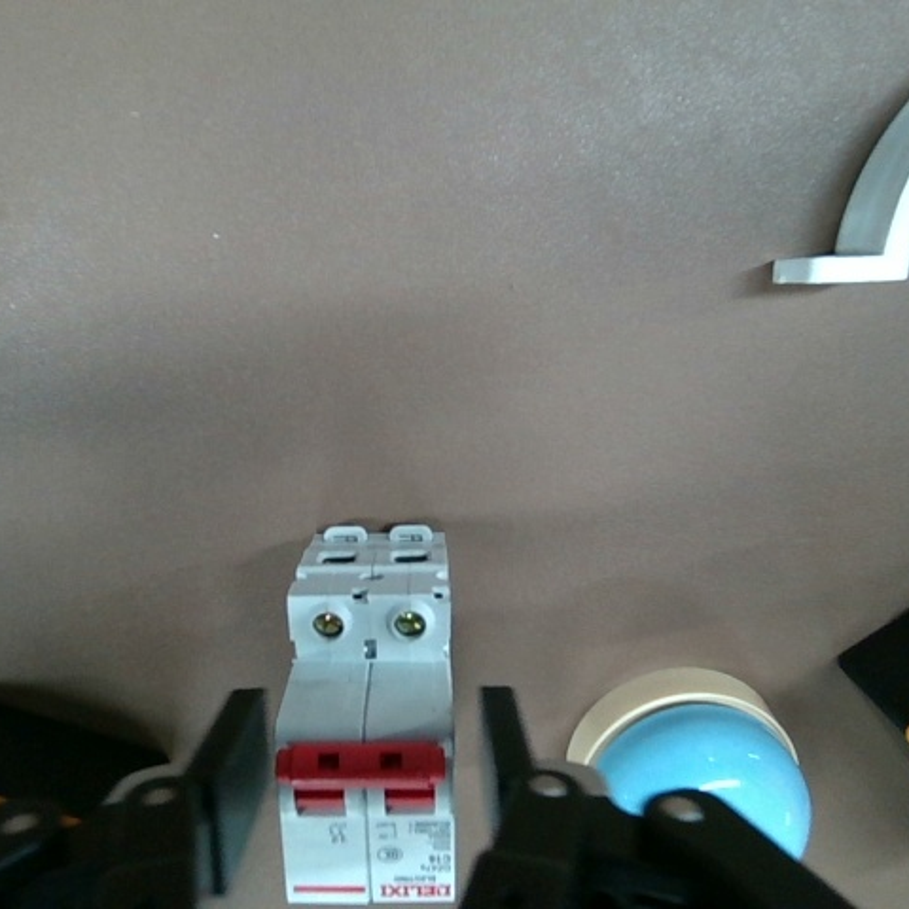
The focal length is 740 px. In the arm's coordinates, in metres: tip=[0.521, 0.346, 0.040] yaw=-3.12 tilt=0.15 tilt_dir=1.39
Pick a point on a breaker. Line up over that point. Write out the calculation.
Breaker: pixel (368, 741)
Spot straight below the gripper: (370, 724)
Gap right in the image ≈ 0.001 m
Gap up in the image ≈ 0.009 m (as if seen from straight overhead; perspective puts the point's pixel below the landing spot)
Image right, in the arm's axes = (cos(yaw), sin(yaw)) = (cos(-3.12), sin(-3.12)) = (-1.000, -0.022)
Image up, in the arm's axes = (-sin(yaw), cos(yaw)) = (0.022, -1.000)
Move = gap right × image right + gap up × image up = 0.001 × (-1.000, -0.022) + 0.009 × (0.022, -1.000) = (-0.001, -0.009) m
Target = tip + move = (0.521, 0.346) + (-0.001, -0.009) = (0.520, 0.337) m
Distance to move = √((-0.001)² + (-0.009)²) = 0.009 m
Lined up already (within 0.02 m)? 0.009 < 0.02, so yes
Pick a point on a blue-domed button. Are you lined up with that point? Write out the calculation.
Blue-domed button: pixel (699, 767)
Spot straight below the gripper: (370, 724)
Gap right in the image ≈ 0.081 m
Gap up in the image ≈ -0.023 m
Image right, in the arm's axes = (cos(yaw), sin(yaw)) = (cos(-3.12), sin(-3.12)) = (-1.000, -0.022)
Image up, in the arm's axes = (-sin(yaw), cos(yaw)) = (0.022, -1.000)
Move = gap right × image right + gap up × image up = 0.081 × (-1.000, -0.022) + (-0.023) × (0.022, -1.000) = (-0.082, 0.021) m
Target = tip + move = (0.521, 0.346) + (-0.082, 0.021) = (0.439, 0.367) m
Distance to move = √((-0.082)² + 0.021²) = 0.085 m
Lined up (within 0.02 m)? 0.085 ≥ 0.02, so no
